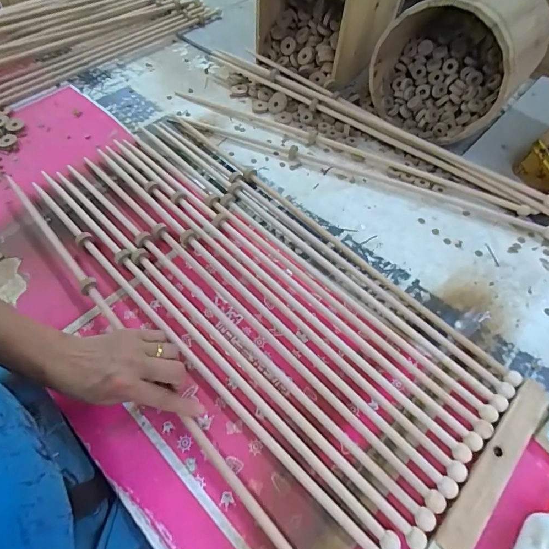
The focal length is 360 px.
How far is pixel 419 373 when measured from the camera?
1.483ft

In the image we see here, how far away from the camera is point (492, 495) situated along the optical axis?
37.6 centimetres

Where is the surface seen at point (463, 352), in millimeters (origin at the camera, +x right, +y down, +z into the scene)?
(233, 96, 467)

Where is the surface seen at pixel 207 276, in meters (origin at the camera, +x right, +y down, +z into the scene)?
(-0.097, 0.002, 0.512)

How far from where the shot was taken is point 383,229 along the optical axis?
0.57m

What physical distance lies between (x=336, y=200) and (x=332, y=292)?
0.18 m

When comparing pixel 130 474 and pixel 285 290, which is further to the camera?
pixel 285 290

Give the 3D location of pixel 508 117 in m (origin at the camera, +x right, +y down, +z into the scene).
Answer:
(0.450, -0.305, 0.704)

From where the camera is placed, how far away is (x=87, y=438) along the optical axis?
1.299 ft

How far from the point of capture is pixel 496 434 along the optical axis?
16.02 inches

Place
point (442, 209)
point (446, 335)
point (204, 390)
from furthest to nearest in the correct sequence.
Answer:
point (442, 209) > point (446, 335) > point (204, 390)

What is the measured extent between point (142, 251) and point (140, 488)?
0.29 meters

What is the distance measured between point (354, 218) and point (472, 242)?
18.0 centimetres

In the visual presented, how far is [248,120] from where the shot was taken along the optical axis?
70.2 centimetres

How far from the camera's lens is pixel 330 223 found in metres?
0.57

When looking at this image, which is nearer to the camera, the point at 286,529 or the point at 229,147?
the point at 286,529

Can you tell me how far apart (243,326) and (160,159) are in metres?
0.36

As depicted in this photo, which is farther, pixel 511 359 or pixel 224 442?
pixel 511 359

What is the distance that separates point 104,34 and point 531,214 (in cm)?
99.9

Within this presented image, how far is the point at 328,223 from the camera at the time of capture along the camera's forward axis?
573 mm

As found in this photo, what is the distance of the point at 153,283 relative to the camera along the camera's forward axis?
49.8cm

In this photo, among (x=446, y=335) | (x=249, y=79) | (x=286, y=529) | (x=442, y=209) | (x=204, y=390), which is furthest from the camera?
(x=249, y=79)

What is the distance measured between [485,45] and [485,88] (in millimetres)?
74
